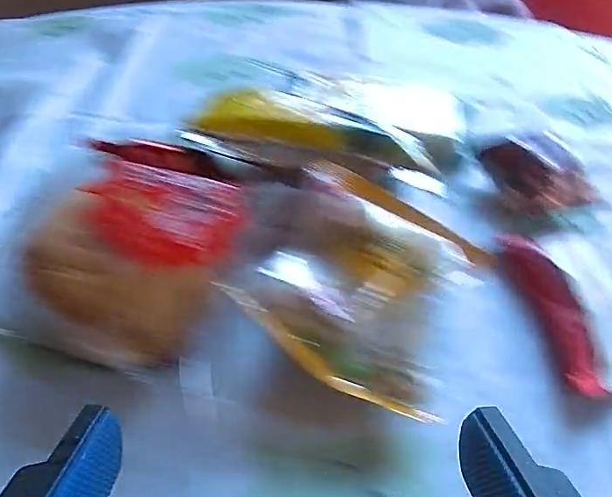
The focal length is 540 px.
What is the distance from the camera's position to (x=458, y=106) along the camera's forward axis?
32.1cm

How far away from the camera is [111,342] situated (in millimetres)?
171

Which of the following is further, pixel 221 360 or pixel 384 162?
pixel 384 162

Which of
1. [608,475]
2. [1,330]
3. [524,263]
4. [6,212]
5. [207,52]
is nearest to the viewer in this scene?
[608,475]

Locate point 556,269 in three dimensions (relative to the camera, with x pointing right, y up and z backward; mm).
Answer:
(105, -8, -210)

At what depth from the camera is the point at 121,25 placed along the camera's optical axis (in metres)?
0.41

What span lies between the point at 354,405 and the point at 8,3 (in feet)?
5.60

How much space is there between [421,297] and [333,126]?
0.09 meters

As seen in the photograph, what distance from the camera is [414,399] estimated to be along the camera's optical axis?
0.17 m

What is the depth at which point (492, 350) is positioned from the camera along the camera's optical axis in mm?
201

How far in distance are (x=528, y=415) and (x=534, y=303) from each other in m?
0.06

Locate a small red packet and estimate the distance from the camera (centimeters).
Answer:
(552,313), 20.3 centimeters

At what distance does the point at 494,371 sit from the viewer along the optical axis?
0.19 meters

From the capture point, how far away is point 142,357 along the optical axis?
17.7cm

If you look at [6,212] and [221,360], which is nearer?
[221,360]

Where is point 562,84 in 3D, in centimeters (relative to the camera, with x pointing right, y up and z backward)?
(18.6, 12.0, -34.9)

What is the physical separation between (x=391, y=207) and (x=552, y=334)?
0.278 feet

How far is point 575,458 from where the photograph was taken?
166 millimetres
